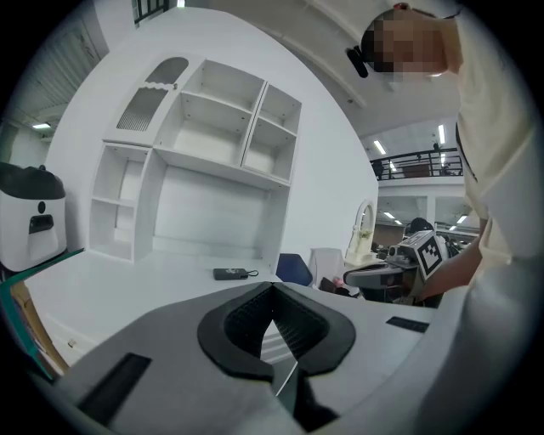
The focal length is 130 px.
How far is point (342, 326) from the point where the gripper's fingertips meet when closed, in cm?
7.1

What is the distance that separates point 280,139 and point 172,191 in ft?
2.46

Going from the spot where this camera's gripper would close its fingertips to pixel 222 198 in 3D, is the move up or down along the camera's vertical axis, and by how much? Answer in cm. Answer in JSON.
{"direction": "up", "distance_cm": 17.5}

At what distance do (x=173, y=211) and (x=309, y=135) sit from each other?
1.25 metres

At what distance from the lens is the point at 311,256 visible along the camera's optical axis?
1.15 meters

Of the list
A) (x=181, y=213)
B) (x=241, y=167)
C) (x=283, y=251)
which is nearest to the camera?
(x=241, y=167)

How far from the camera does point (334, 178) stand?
1236 millimetres

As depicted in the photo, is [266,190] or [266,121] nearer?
[266,121]

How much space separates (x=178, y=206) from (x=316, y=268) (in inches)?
46.11

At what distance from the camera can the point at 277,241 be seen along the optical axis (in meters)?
0.72

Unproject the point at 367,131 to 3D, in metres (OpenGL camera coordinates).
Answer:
(3.858, 3.525, -3.905)

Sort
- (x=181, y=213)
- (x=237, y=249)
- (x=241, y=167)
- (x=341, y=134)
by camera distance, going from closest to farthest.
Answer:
(x=241, y=167) → (x=181, y=213) → (x=237, y=249) → (x=341, y=134)

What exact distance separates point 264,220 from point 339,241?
3.218 ft

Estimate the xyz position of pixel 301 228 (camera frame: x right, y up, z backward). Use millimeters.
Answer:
(242, -99, -1073)

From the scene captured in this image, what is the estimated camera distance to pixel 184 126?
1.988ft

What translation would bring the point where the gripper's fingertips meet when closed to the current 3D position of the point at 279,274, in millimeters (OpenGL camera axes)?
(38, -371, -782)

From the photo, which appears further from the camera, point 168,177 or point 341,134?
point 341,134

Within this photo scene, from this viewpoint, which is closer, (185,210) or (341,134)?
(185,210)

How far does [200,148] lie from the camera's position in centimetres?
67.7

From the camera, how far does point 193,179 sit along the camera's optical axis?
684 millimetres

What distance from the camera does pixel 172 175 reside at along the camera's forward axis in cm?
62.4

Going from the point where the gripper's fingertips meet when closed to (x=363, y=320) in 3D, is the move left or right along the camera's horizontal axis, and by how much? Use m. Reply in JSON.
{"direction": "right", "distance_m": 0.035}

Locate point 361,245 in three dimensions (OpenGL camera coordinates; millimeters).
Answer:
(1154, -373, -1448)

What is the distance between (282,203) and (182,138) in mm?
752

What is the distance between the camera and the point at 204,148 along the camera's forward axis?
0.69m

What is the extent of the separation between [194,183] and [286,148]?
2.065 ft

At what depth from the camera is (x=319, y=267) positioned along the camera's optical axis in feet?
3.61
